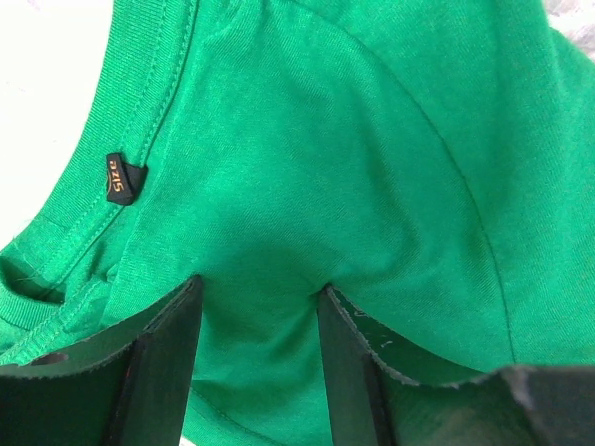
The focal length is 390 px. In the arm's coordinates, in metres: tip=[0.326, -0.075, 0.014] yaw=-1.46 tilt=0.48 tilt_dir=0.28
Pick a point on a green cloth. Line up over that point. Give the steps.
Green cloth: at (390, 150)
Spot straight below the gripper: (259, 289)
Gap right in the image ≈ 0.043 m
Gap up in the image ≈ 0.054 m
Image right, in the arm's axes = (cos(yaw), sin(yaw)) = (cos(-1.46), sin(-1.46)) = (0.111, -0.994)
Image up, in the arm's axes = (-sin(yaw), cos(yaw)) = (0.994, 0.111)
Move = gap right × image right + gap up × image up = 0.043 × (0.111, -0.994) + 0.054 × (0.994, 0.111) = (0.058, -0.037) m
New position = tip + move = (0.326, -0.075) + (0.058, -0.037) = (0.384, -0.112) m
Length of the move = √(0.058² + (-0.037)²) = 0.069 m
Already lined up (within 0.02 m)? 0.069 ≥ 0.02, so no
